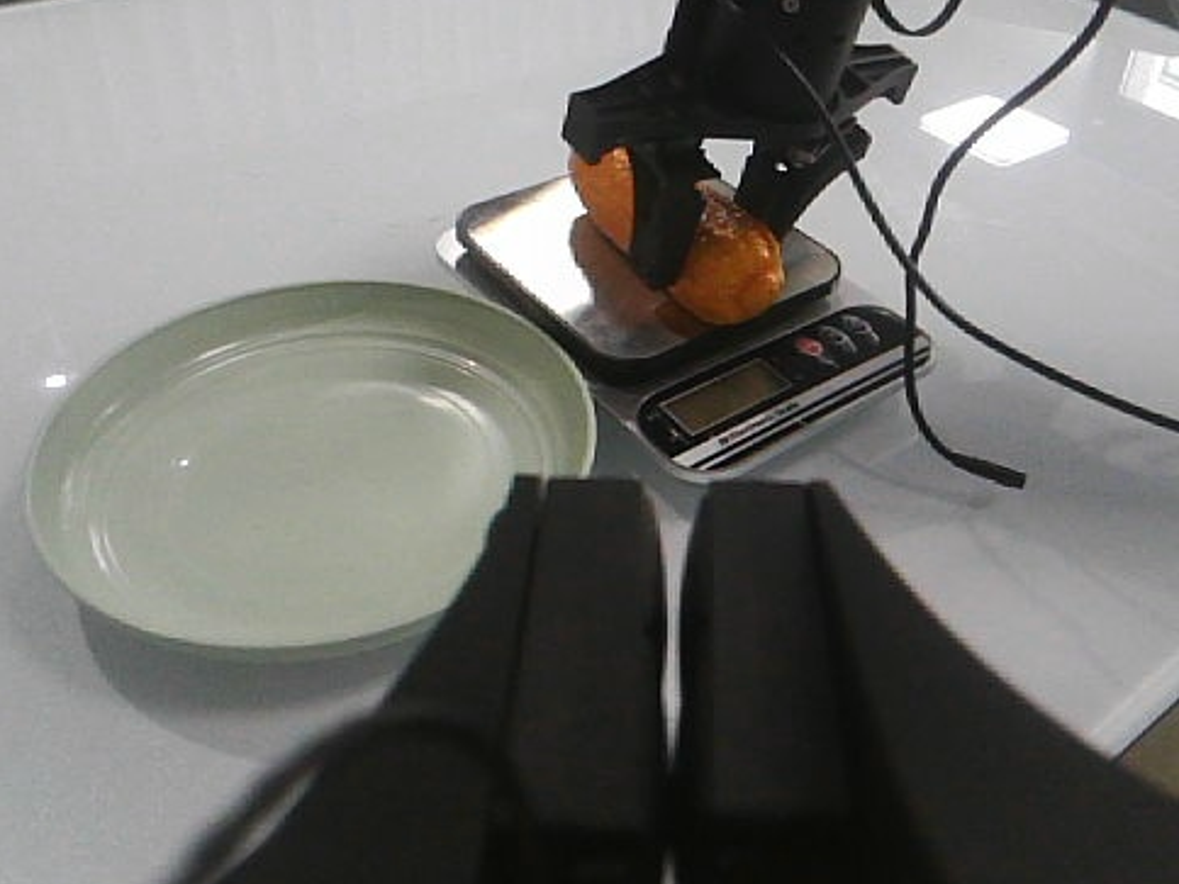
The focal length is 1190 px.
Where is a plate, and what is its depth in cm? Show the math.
Pixel: (276, 478)
Opposite edges: (30, 468), (588, 468)
Apparent size = 588 - 30 = 558 px
Actual size ≈ 19.4 cm
Distance from the camera = focal length × actual size / apparent size = 1190 × 19.4 / 558 = 41.4 cm
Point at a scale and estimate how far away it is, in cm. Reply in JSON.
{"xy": [714, 398], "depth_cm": 48.1}
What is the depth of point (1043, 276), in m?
0.620
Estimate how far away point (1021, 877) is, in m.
0.059
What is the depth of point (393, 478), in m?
0.456
